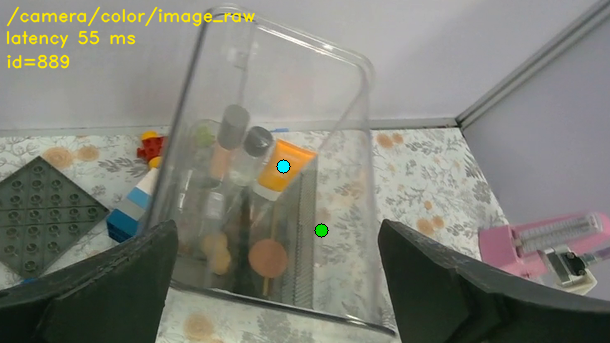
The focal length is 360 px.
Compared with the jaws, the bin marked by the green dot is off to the right.
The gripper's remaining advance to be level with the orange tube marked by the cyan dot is twenty centimetres.
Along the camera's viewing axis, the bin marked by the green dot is forty-two centimetres out.
